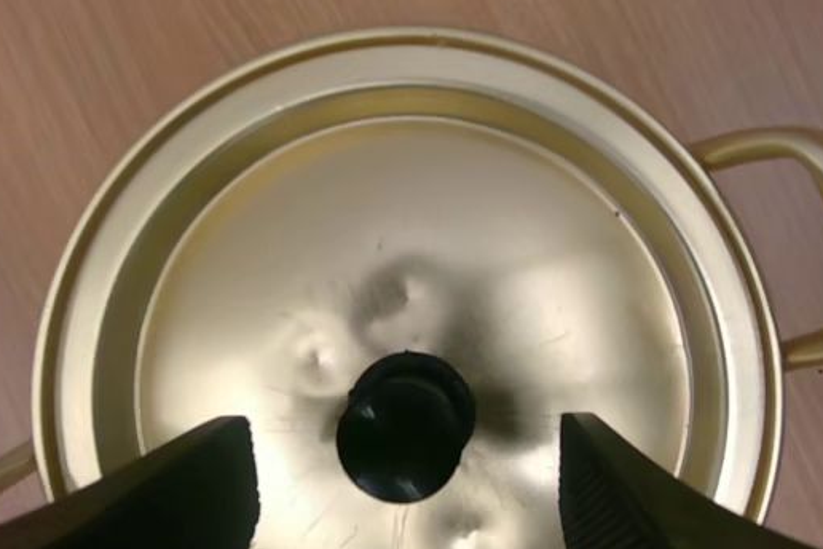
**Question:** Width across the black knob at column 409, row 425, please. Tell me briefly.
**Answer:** 0.024 metres, roughly.

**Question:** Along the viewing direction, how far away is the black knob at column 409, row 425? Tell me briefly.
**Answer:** The black knob at column 409, row 425 sits about 0.118 metres away.

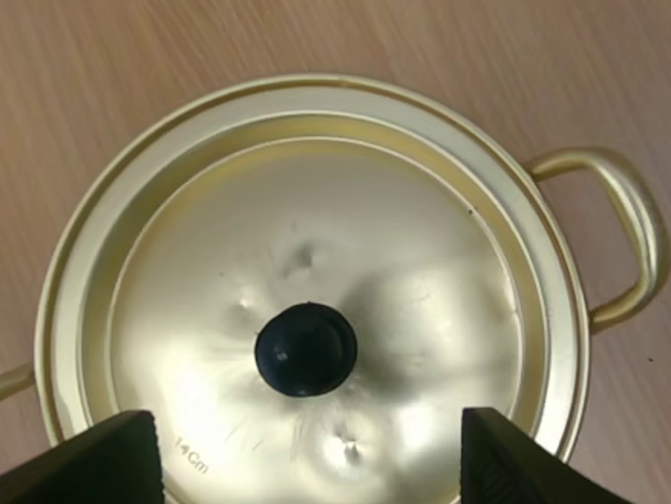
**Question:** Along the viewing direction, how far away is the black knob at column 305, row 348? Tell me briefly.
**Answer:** The black knob at column 305, row 348 sits about 0.159 metres away.

